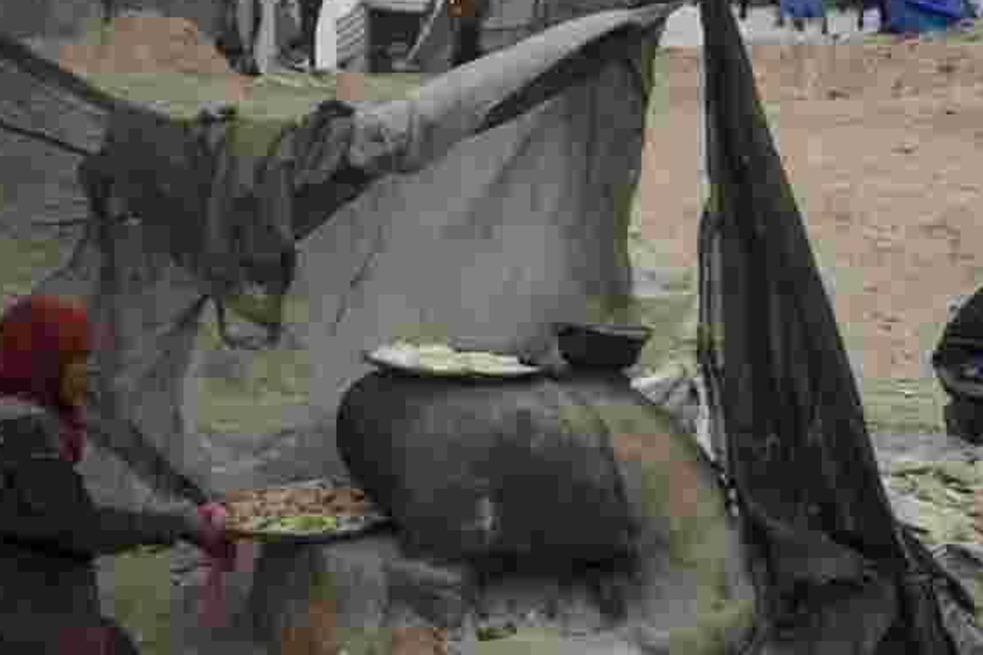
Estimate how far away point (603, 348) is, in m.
4.559
